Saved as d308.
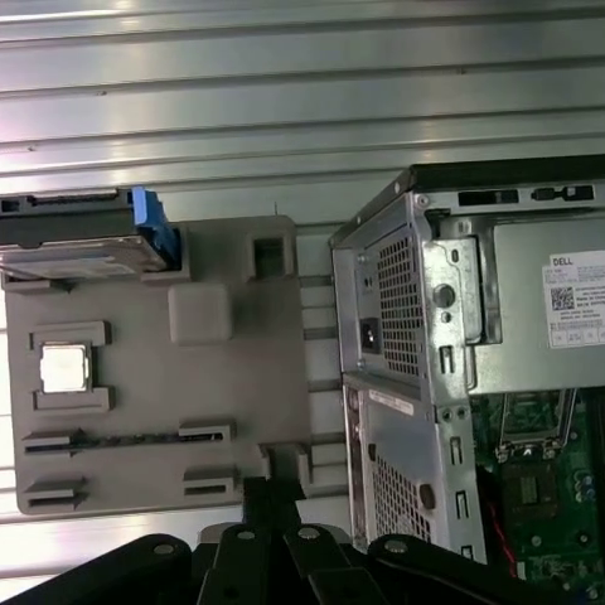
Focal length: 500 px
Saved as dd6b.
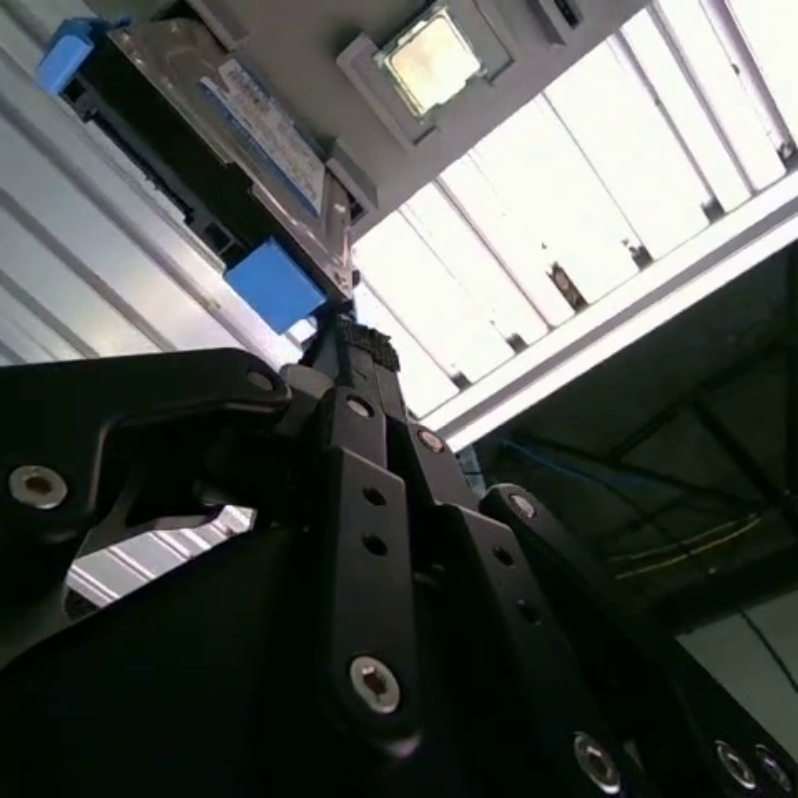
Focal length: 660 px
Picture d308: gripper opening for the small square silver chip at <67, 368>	1.4 inches
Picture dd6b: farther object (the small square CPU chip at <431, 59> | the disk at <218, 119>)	The small square CPU chip
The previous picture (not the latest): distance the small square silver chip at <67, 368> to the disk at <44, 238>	6.1 inches
